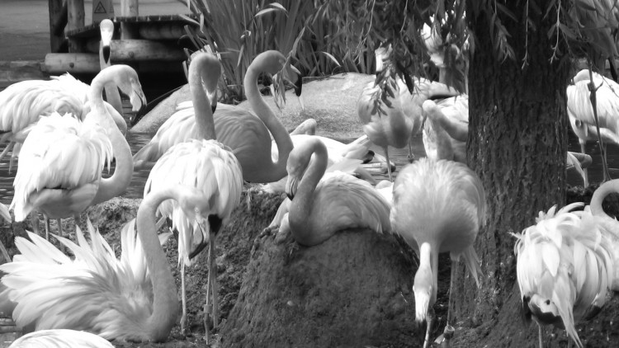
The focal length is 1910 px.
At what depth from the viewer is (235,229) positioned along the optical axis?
11398 millimetres

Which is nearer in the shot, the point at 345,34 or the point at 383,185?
the point at 345,34

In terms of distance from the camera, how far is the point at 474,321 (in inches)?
349

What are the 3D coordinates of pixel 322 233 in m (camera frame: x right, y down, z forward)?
(0.06, 0.29, 9.25)

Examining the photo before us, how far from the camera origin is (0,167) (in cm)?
1677

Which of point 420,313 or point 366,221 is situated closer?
point 420,313

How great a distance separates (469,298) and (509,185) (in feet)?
2.19

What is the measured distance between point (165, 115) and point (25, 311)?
13.2 meters

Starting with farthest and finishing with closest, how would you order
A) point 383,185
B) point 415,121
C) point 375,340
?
point 415,121, point 383,185, point 375,340

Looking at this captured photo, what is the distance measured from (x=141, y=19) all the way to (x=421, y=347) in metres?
17.7

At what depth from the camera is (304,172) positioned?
32.1 ft

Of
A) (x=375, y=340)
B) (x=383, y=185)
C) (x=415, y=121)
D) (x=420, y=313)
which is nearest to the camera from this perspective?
(x=420, y=313)

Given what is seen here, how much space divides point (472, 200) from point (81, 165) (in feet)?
10.1

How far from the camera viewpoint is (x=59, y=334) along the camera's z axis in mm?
6270

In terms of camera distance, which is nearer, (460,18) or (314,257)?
(460,18)

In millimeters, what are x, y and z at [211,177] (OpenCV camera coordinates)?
(-490, 19, 9539)

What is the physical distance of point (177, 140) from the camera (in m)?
11.6

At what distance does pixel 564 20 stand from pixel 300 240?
6.62 ft

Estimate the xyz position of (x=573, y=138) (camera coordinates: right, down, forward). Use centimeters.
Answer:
(280, -37, 2020)

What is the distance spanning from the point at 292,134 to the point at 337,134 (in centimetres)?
518

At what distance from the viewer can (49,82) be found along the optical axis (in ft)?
49.6

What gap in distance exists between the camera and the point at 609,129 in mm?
14680

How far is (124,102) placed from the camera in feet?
89.2
